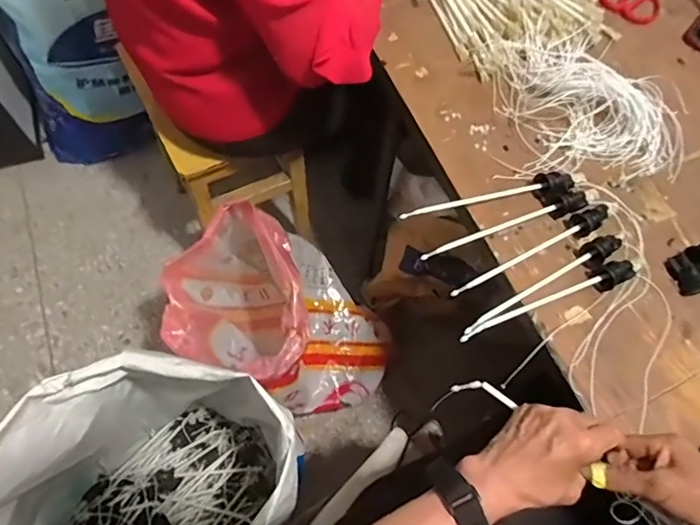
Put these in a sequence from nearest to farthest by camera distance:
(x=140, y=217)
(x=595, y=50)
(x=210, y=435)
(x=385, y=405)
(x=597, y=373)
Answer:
(x=597, y=373), (x=595, y=50), (x=210, y=435), (x=385, y=405), (x=140, y=217)

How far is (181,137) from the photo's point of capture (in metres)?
0.862

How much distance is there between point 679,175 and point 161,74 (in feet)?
2.271

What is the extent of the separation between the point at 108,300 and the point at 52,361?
0.575ft

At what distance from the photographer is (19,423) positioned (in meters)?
0.619

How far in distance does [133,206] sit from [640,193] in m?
1.144

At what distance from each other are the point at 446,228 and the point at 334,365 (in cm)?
35.7

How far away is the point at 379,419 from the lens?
1128 millimetres

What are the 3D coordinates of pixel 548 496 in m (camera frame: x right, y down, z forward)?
(0.157, 0.186, 0.409)

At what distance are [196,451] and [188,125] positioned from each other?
0.591m

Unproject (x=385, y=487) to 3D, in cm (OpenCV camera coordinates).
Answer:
(3.8, 24.6, 56.3)

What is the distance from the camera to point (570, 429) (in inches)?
16.39

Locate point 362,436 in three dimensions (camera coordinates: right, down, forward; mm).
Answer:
(27, 377, 1113)

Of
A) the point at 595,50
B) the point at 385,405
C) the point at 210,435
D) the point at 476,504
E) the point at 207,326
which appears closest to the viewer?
the point at 476,504

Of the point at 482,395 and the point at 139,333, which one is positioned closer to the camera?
the point at 482,395

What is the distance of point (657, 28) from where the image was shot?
78.6 cm

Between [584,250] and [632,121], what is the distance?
0.203m

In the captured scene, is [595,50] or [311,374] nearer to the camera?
[595,50]

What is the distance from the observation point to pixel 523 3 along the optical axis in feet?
2.376

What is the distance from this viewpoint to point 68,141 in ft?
4.354

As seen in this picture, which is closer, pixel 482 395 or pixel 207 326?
pixel 207 326

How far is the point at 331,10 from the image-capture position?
56.2 cm

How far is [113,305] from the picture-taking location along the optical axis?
121.0cm
